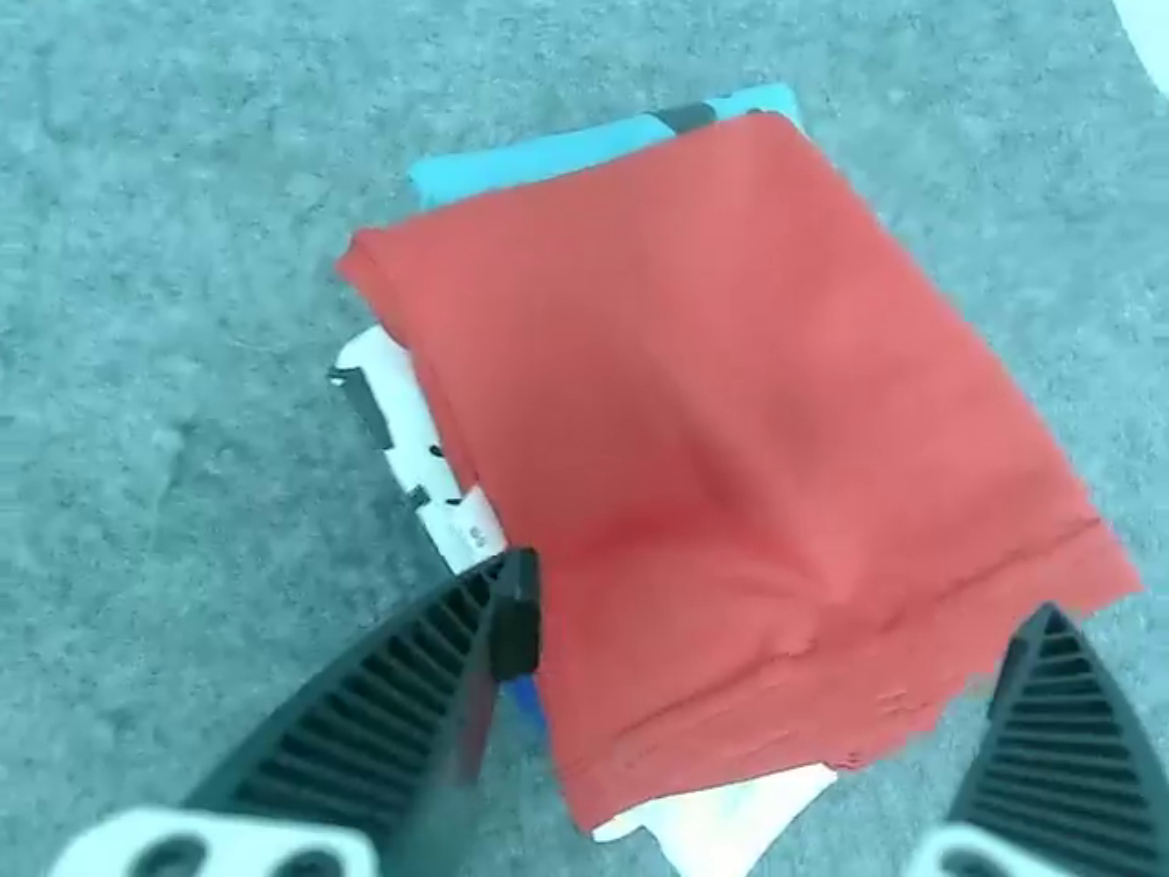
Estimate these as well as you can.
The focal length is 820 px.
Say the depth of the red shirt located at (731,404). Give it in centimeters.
20.9 centimeters
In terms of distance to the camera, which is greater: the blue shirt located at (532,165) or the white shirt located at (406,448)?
the blue shirt
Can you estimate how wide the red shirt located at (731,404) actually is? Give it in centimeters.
13.4 centimeters
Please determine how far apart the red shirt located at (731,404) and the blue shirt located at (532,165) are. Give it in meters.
0.113 meters
